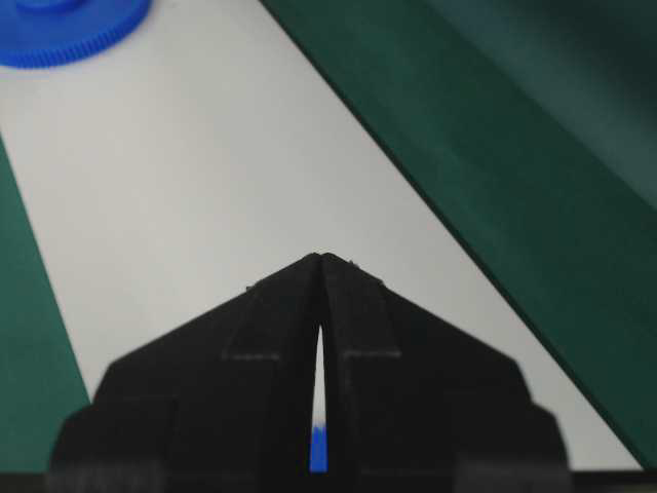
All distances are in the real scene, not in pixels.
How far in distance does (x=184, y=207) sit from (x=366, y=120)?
0.461ft

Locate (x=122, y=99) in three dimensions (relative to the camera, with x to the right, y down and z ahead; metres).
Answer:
(-0.156, -0.121, 0.516)

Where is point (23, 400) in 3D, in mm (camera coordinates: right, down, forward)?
(-172, 82, 381)

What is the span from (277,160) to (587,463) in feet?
0.863

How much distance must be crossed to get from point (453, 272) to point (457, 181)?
0.074 meters

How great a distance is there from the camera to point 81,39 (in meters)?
0.550

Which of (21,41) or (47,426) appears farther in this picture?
(21,41)

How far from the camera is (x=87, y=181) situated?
47.2 cm

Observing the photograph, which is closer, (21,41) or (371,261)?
(371,261)

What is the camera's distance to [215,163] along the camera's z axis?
1.503ft

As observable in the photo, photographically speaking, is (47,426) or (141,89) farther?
(141,89)

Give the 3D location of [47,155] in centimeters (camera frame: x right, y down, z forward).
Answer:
(-20.5, -7.5, 49.4)

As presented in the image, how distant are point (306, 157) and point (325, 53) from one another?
11.3 centimetres

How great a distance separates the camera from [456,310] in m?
0.367

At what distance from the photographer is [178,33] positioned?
55.0 centimetres

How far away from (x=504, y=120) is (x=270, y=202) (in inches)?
6.60

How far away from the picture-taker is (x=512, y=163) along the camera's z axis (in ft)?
1.401

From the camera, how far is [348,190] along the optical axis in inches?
16.79

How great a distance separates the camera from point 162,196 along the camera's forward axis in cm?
45.0

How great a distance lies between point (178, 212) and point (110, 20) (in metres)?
0.222

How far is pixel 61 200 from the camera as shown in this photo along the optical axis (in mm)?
465
